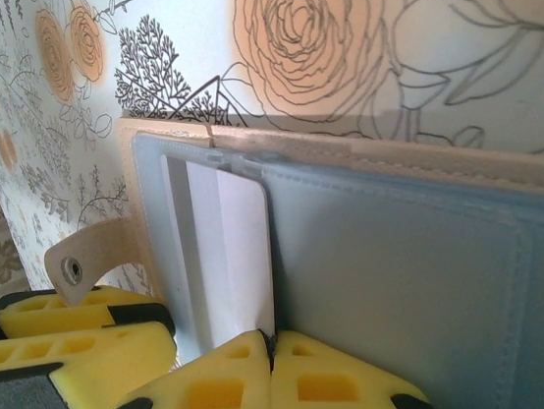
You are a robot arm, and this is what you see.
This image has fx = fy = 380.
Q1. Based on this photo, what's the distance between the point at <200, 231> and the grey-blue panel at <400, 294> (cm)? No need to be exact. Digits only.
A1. 6

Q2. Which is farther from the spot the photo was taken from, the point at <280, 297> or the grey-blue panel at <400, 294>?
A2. point at <280, 297>

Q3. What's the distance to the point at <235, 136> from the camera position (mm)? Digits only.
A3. 94

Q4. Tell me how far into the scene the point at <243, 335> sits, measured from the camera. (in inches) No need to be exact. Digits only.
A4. 3

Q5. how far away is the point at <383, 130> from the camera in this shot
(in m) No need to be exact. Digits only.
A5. 0.07

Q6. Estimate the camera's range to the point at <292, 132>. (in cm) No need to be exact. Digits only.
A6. 8

